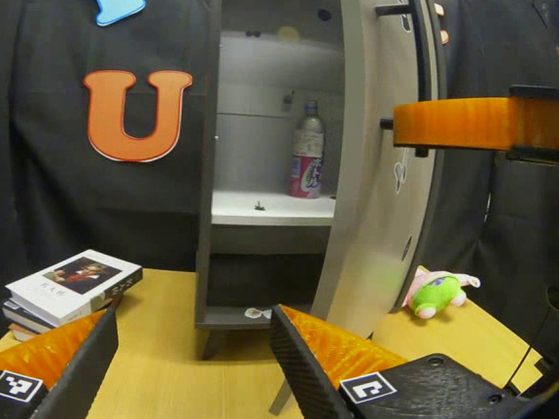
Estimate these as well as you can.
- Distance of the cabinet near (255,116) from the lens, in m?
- 0.630m
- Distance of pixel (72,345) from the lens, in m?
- 0.094m
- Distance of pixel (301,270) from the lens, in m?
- 0.664m
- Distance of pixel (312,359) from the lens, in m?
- 0.107m
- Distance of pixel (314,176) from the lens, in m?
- 0.554m
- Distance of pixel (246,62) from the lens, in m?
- 0.594m
